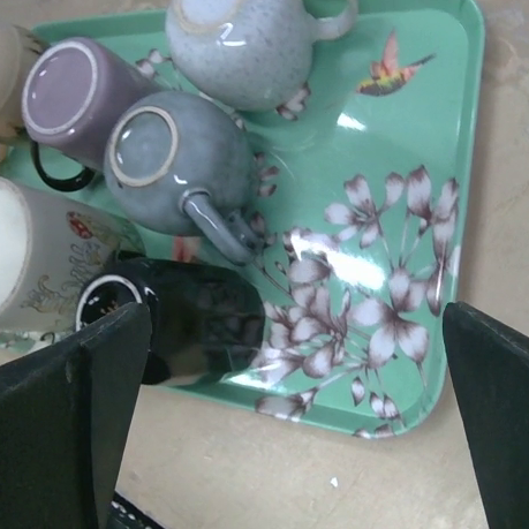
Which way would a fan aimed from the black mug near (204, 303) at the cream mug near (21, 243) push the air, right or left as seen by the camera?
left

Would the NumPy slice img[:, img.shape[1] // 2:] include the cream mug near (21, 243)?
no

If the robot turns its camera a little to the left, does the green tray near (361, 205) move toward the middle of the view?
no

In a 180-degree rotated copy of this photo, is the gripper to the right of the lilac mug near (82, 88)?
no

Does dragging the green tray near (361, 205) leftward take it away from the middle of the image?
no

